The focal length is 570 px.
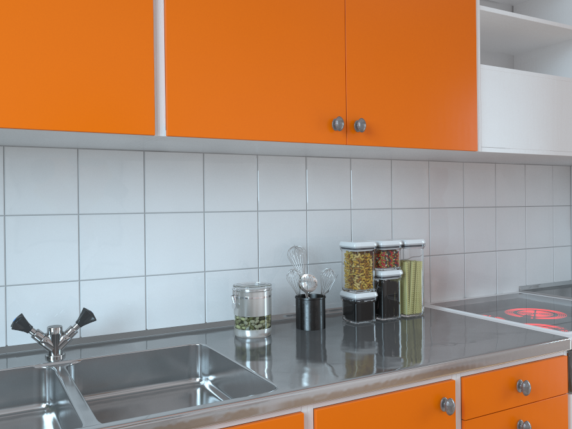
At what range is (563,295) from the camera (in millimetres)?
2315

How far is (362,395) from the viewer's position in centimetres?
126

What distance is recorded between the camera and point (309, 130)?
60.7 inches

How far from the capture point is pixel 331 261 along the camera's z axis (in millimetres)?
2008

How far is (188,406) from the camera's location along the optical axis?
1405 mm

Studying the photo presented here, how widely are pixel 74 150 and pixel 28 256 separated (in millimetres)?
314

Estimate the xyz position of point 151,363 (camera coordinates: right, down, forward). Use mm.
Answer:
(-359, 400, 1526)

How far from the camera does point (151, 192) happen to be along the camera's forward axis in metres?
1.70

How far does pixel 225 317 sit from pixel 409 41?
1.03 metres

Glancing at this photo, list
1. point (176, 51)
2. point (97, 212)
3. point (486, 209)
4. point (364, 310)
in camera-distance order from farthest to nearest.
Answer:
point (486, 209)
point (364, 310)
point (97, 212)
point (176, 51)

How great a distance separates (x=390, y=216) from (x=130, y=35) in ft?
3.91

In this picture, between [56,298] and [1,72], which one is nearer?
[1,72]

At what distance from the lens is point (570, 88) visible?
2101 millimetres

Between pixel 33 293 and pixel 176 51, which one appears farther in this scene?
pixel 33 293

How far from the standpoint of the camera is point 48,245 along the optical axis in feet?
5.11

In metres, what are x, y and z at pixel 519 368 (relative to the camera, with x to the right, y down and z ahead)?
(0.61, 0.40, 1.49)

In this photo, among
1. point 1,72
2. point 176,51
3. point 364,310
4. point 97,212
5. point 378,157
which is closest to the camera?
point 1,72

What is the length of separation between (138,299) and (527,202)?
5.70 ft

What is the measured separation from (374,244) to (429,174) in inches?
21.6

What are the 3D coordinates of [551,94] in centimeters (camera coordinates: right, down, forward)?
(96, -43, 205)

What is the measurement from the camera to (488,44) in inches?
90.0

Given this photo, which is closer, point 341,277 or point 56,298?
point 56,298

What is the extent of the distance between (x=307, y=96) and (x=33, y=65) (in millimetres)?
683
